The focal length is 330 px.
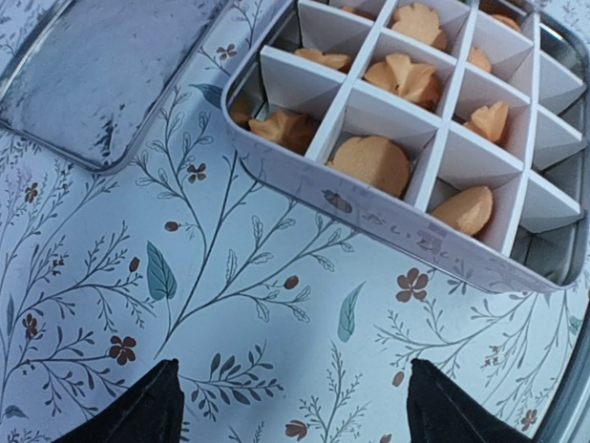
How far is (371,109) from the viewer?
5.43 inches

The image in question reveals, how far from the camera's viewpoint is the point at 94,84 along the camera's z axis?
187 millimetres

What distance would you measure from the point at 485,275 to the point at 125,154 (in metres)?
0.208

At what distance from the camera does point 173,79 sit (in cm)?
18.5

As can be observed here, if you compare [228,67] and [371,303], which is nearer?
[371,303]

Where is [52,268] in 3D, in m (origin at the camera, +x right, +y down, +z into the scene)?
(-0.152, 0.030, 0.164)

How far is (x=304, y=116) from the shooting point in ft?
0.552

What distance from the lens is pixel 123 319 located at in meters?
0.159

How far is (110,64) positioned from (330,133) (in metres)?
0.176

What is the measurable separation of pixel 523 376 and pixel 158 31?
13.30 inches

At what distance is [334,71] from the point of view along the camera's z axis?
132 millimetres

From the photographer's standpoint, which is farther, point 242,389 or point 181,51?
point 181,51

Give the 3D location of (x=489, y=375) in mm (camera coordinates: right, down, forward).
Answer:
(113, 90, 152)

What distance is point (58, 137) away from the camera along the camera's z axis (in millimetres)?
180

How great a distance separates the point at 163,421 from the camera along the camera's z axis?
0.258 ft

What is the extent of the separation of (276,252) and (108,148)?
123 mm

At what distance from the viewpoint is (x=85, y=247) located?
6.58 inches

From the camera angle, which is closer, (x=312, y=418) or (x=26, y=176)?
(x=312, y=418)

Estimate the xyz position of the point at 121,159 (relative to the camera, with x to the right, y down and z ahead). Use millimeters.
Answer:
(-104, -37, 174)

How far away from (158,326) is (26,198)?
5.36 inches

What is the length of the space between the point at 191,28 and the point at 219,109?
0.075 m
